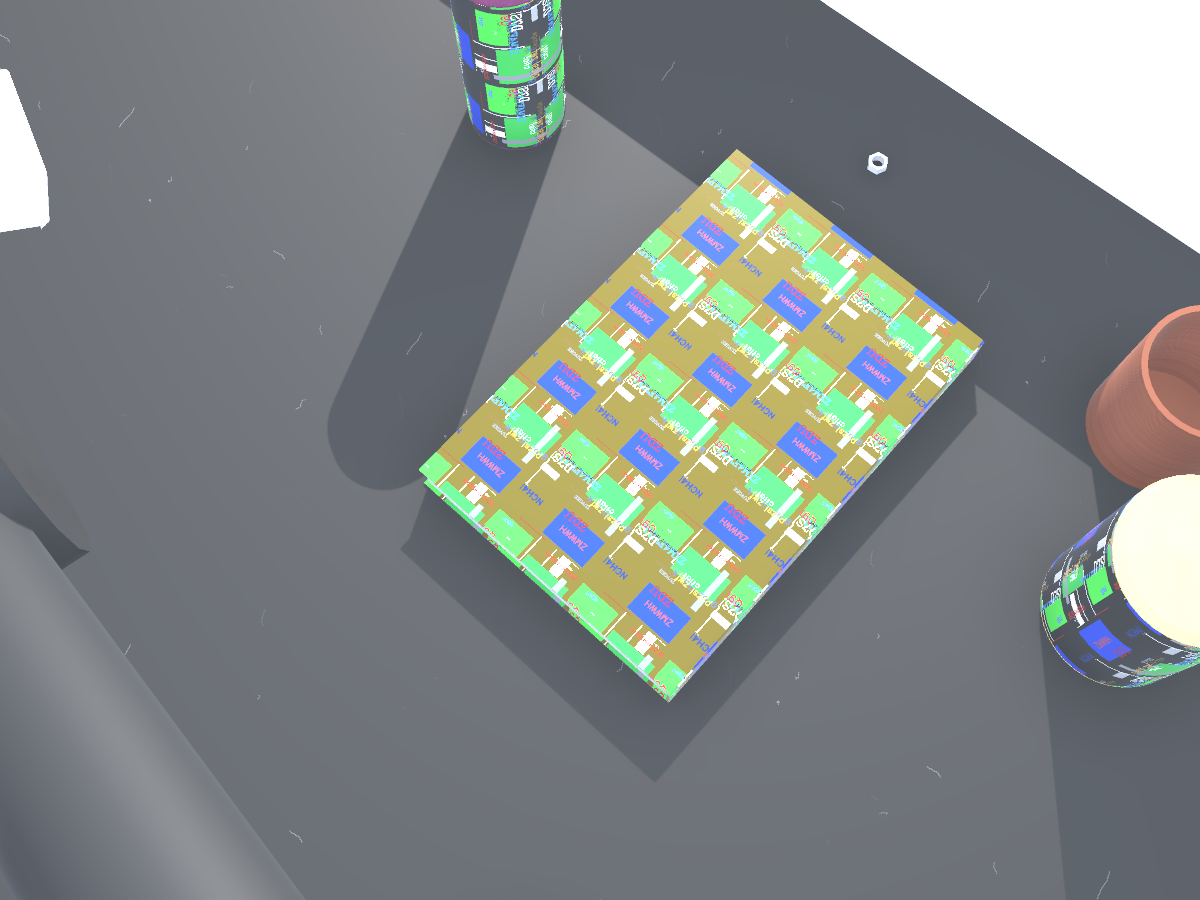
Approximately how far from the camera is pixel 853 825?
652 millimetres

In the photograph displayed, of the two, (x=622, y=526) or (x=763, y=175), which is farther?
(x=763, y=175)

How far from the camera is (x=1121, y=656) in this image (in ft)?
2.036

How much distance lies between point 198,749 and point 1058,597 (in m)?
0.408

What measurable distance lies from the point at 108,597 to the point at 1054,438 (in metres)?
0.476

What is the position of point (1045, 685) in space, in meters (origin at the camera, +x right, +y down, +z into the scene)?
(0.213, 0.112, 0.672)

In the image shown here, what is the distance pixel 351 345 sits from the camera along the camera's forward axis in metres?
0.728

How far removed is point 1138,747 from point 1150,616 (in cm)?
11.9

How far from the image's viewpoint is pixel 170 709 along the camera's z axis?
2.196ft

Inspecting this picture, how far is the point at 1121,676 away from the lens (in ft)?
2.119

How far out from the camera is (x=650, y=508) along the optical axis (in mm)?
676

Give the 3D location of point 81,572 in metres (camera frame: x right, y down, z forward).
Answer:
(-0.254, 0.060, 0.690)

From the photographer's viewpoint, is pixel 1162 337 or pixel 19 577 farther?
pixel 1162 337

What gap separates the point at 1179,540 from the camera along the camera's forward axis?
58.1 centimetres

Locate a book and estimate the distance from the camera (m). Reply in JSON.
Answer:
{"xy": [700, 420], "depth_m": 0.691}

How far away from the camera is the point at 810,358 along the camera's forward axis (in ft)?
2.299

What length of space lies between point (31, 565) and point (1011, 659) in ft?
1.512

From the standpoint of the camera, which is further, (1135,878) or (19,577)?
(1135,878)
